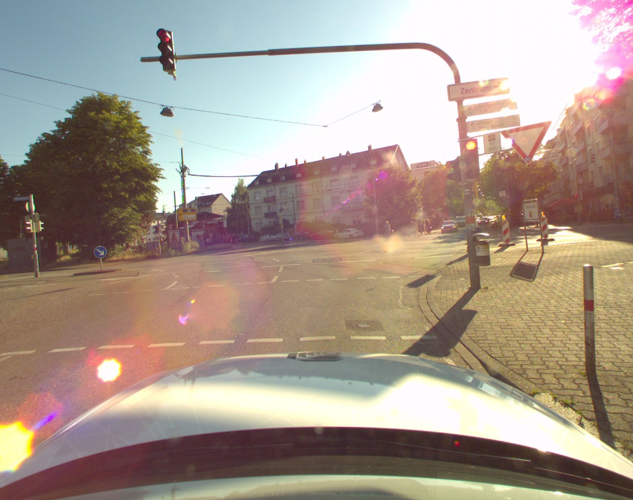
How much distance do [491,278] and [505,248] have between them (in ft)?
24.4

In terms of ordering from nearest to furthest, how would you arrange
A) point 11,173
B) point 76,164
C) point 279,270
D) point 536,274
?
point 536,274
point 279,270
point 76,164
point 11,173

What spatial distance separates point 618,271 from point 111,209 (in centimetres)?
3345

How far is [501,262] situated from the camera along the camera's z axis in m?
9.75

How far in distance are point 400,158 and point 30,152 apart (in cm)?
6210

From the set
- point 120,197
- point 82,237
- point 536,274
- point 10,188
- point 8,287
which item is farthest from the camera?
point 10,188

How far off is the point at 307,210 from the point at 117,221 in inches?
1829

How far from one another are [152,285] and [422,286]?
8.02m

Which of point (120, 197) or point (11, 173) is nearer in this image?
point (120, 197)

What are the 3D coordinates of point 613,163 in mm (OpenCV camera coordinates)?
(31132, -8986, 34909)

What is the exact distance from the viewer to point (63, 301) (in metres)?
8.89

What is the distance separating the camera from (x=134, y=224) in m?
31.4

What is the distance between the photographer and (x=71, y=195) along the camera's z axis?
32604 mm

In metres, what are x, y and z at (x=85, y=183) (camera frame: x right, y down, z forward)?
(-20.18, -5.80, 28.24)

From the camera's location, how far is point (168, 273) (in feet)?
43.9

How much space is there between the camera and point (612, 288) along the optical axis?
5.90 metres

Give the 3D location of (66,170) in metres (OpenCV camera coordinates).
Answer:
(-20.48, -6.48, 26.36)

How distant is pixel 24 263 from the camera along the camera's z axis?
29274 millimetres

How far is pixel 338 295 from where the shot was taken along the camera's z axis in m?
7.29

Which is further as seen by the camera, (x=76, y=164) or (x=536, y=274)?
(x=76, y=164)

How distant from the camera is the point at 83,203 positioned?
101ft

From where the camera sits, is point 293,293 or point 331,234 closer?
point 293,293

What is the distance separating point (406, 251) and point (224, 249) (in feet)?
76.1
